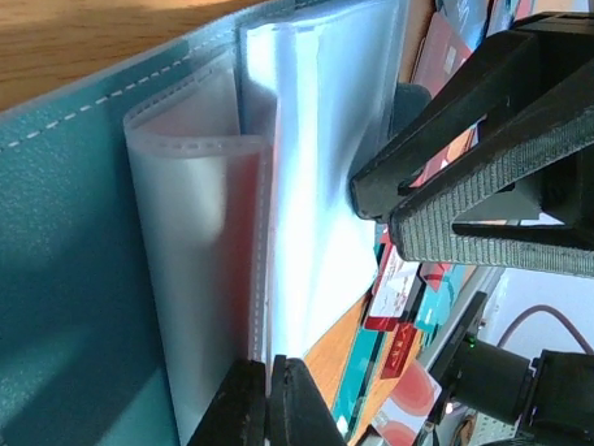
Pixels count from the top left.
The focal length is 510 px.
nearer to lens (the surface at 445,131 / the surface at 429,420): The surface at 445,131
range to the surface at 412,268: 273 mm
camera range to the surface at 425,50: 204 mm
